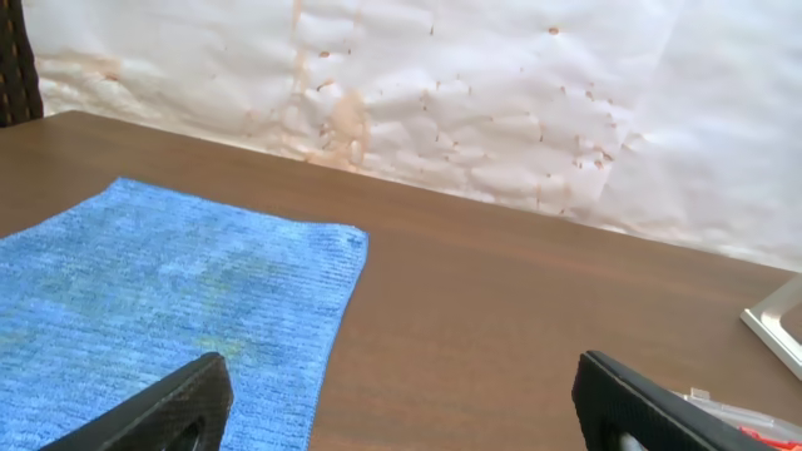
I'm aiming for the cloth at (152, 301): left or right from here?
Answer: Left
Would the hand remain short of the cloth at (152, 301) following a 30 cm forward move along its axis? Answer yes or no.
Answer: No
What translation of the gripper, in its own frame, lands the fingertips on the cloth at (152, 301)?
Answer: Left by 20.1 cm; down by 12.1 cm; forward by 17.6 cm
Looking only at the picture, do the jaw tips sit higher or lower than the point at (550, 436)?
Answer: Higher
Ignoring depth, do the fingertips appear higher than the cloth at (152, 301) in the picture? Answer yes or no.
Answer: No
